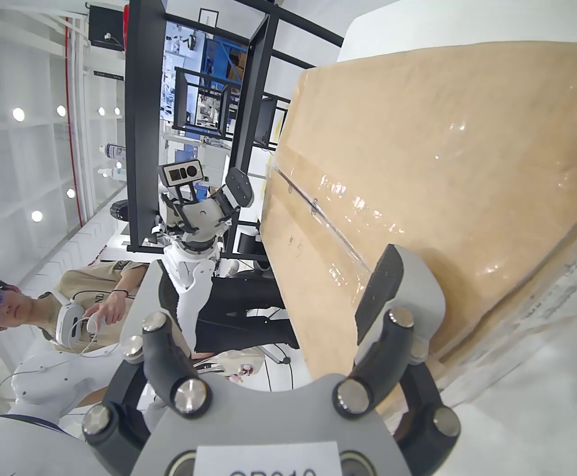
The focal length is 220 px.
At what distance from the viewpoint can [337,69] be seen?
0.171m

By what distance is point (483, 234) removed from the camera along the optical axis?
0.071 metres

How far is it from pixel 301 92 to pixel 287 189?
11.6cm

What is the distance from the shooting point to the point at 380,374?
60mm

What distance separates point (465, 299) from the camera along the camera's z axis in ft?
0.244

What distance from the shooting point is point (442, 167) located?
87mm

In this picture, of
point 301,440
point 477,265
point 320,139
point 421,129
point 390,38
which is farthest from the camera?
point 390,38

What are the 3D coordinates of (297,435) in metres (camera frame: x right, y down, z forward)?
(0.004, 0.046, 0.050)

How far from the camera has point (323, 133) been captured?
185 millimetres

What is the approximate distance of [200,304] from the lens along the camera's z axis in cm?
49.4

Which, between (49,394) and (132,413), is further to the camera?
(49,394)

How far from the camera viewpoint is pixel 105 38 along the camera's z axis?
102.12 inches

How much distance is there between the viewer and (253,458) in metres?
0.046

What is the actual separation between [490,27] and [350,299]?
0.326m

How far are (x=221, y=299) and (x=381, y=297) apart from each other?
88.3 cm

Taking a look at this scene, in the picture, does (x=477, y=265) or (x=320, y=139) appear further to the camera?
(x=320, y=139)

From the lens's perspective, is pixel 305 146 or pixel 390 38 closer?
pixel 305 146

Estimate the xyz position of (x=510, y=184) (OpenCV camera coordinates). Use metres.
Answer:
(0.074, -0.018, 0.064)

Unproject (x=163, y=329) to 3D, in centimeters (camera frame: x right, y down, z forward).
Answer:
(-4.1, 3.2, 7.6)

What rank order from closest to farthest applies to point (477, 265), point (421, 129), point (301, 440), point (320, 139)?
1. point (301, 440)
2. point (477, 265)
3. point (421, 129)
4. point (320, 139)

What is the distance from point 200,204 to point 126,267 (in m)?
0.813

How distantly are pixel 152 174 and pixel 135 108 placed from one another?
0.280m

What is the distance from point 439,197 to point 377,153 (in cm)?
4.9
